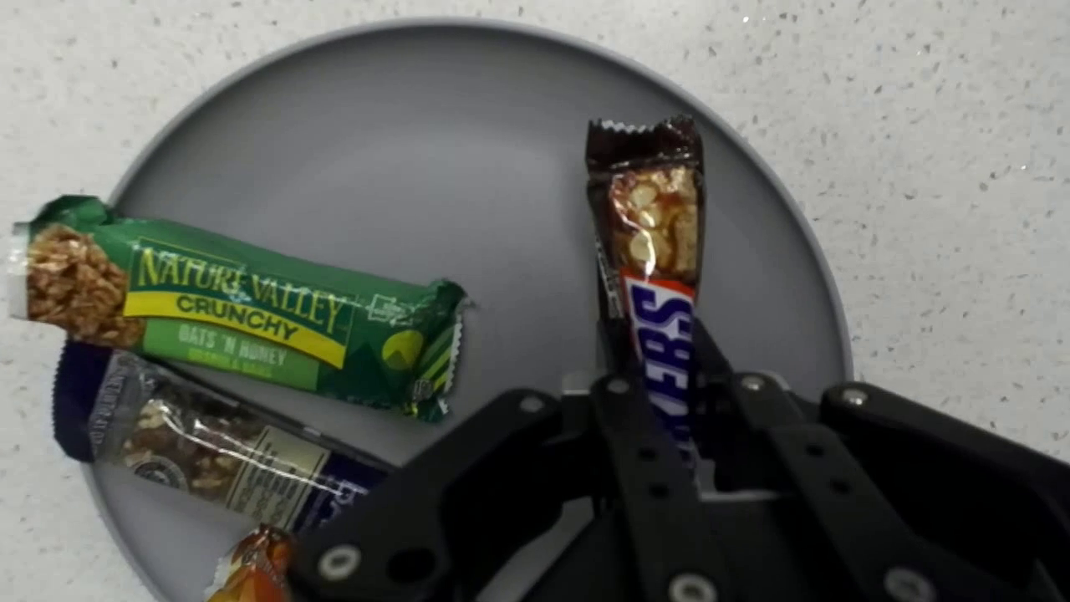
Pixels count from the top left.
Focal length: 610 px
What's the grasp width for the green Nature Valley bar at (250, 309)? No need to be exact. Close to 4 centimetres.
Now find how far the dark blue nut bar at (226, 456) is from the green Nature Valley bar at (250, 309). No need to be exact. Estimated: 6 centimetres.
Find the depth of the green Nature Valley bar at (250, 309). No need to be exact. Estimated at 18 centimetres.
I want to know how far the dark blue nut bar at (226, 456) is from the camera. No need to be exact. 20 centimetres, roughly.
